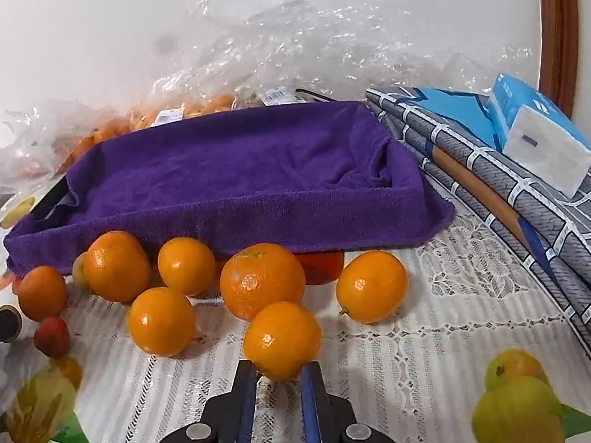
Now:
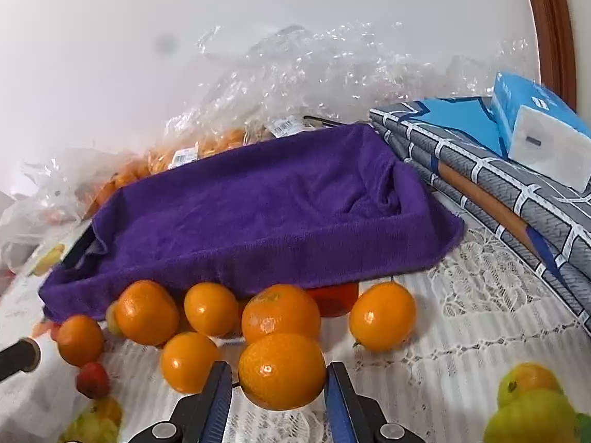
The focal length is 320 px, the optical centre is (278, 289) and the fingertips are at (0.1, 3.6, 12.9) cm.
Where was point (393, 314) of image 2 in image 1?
[384, 285]
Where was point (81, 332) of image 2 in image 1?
[44, 285]
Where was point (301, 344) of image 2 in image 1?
[296, 314]
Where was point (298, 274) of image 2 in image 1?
[283, 236]
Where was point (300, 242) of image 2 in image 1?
[289, 202]
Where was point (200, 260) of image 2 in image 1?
[179, 213]
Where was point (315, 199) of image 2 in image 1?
[302, 169]
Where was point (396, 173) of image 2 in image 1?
[390, 149]
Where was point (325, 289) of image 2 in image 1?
[309, 256]
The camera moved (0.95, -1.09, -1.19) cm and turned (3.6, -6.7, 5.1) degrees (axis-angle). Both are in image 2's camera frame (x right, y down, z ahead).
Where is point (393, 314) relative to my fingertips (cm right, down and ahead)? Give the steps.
In image 1: (384, 285)
Lens distortion: small
With the camera's turn undone = (384, 285) rotated by (-3.6, 6.7, -5.1) degrees = (427, 294)
Parallax in x = 427 - 393 = 34 px
Pixels from centre = 427 - 278 = 149 px
Depth = (focal length * move right - pixels from centre * move ahead) / parallax = (320 * 0.95 - 149 * (-1.19)) / 34 = (304 - (-177.31)) / 34 = 481.31 / 34 = 14.2 cm
Right of the camera ≈ 5.3 cm
Down from the camera ≈ 1.1 cm
From the fingertips = (right, down, depth) - fingertips = (5.3, 1.1, 14.2) - (0.1, 3.6, 12.9) = (5.2, -2.5, 1.3) cm
Between the fingers? no
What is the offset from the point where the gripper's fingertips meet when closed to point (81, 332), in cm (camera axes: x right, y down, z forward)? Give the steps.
In image 1: (44, 285)
Lens distortion: too large to triangulate
Depth by eye ≈ 19.9 cm
Right of the camera ≈ -14.3 cm
Down from the camera ≈ 3.1 cm
From the fingertips = (right, down, depth) - fingertips = (-14.3, 3.1, 19.9) - (0.1, 3.6, 12.9) = (-14.4, -0.5, 7.0) cm
Between the fingers? no
